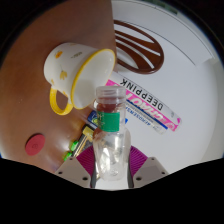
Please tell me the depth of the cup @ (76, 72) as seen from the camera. about 7.7 cm
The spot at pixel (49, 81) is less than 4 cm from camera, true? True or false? false
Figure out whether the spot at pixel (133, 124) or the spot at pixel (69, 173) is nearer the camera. the spot at pixel (69, 173)
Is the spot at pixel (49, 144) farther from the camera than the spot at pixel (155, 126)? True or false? false
